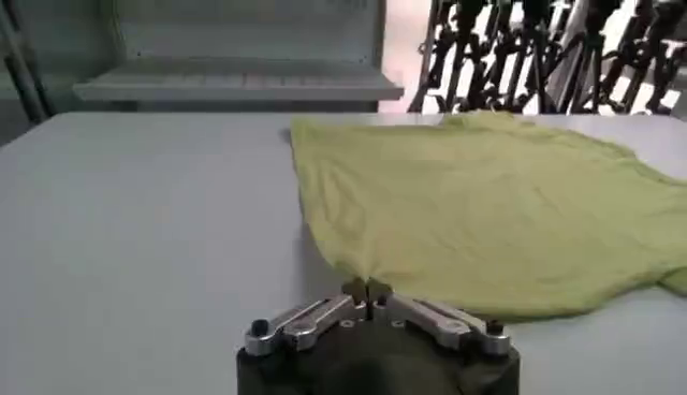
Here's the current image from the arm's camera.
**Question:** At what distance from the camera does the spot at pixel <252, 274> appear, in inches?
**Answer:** Depth: 10.7 inches.

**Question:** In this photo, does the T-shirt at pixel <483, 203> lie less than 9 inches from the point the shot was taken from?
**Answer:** no

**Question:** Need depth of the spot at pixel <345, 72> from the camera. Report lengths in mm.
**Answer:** Its depth is about 1216 millimetres.

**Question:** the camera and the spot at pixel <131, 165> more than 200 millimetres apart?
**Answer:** yes

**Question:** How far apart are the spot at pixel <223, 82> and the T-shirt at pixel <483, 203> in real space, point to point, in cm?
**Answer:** Somewhere around 88.9 centimetres.

